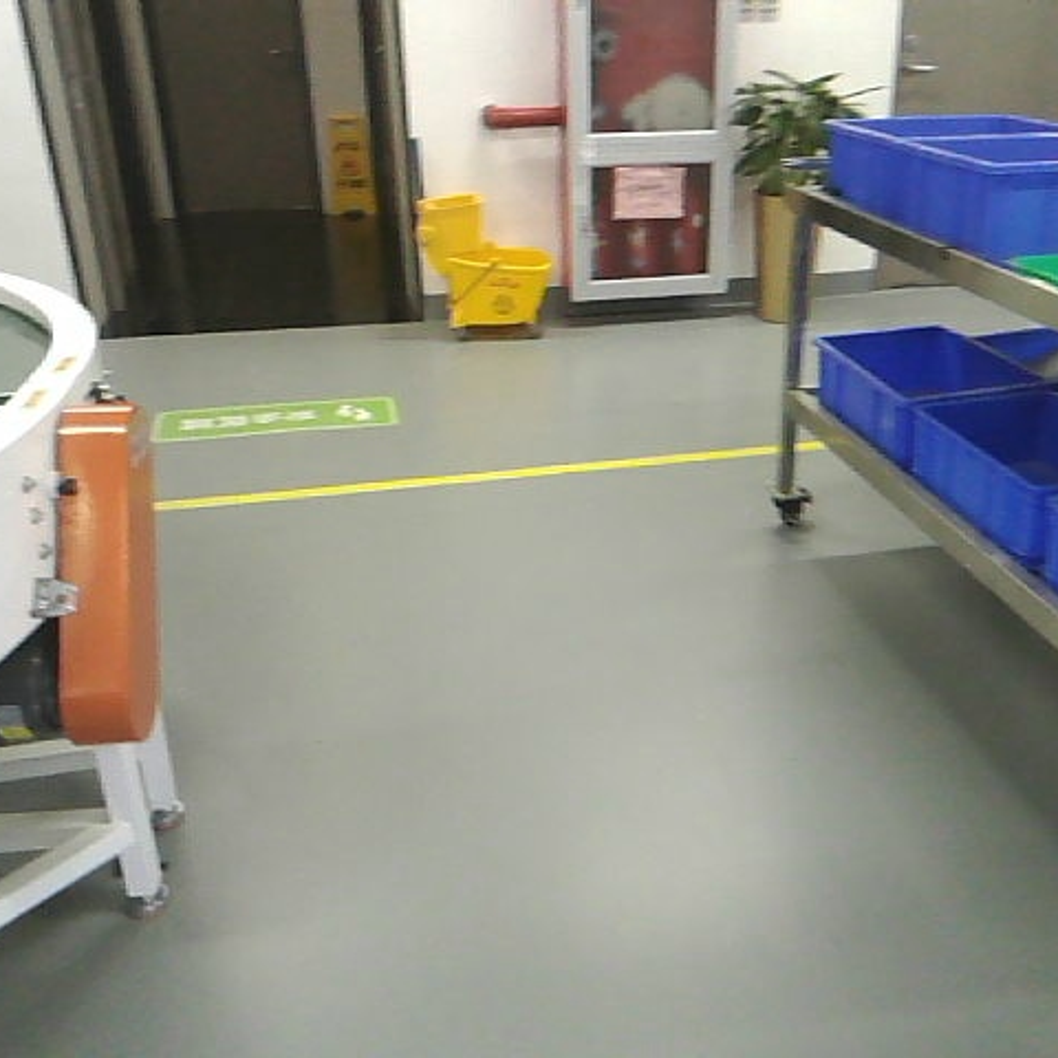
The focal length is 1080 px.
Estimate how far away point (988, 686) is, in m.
2.250
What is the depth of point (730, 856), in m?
1.832
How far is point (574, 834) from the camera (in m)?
1.874
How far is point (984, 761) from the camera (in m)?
2.072
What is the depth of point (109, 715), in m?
1.380
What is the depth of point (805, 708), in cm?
218.4
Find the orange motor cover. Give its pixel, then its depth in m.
(109, 649), 1.382 m
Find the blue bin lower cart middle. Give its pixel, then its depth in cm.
(1019, 450), 228.0 cm
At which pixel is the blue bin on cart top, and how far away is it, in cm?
(1001, 186), 195.3 cm
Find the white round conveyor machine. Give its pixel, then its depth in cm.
(9, 792), 187.2 cm
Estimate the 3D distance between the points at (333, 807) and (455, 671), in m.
0.435
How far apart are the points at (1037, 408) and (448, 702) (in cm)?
136.7
